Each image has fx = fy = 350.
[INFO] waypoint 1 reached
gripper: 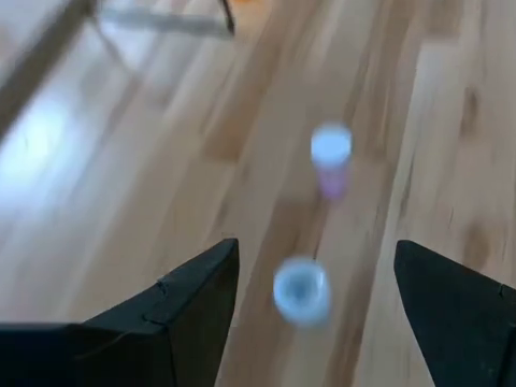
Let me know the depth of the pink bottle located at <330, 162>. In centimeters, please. 21.9cm.
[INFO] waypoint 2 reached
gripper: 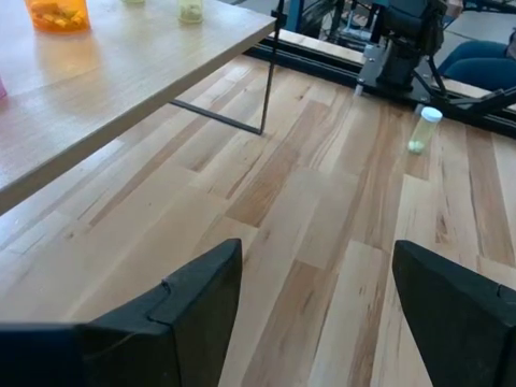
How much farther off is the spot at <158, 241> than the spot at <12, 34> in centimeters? 6.0cm.
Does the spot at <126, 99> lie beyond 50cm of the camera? No.
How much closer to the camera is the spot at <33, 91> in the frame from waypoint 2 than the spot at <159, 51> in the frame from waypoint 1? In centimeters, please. 16.9cm.
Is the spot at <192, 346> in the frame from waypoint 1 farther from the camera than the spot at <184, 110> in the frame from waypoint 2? No.
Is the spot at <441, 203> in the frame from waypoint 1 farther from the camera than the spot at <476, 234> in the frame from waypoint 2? No.
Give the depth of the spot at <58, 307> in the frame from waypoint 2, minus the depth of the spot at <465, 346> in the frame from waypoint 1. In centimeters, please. 20.6cm.
